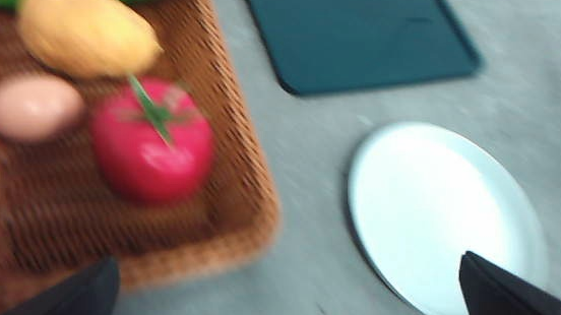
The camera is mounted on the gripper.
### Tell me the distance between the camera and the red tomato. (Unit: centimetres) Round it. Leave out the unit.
28

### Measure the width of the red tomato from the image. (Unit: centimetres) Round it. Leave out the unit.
7

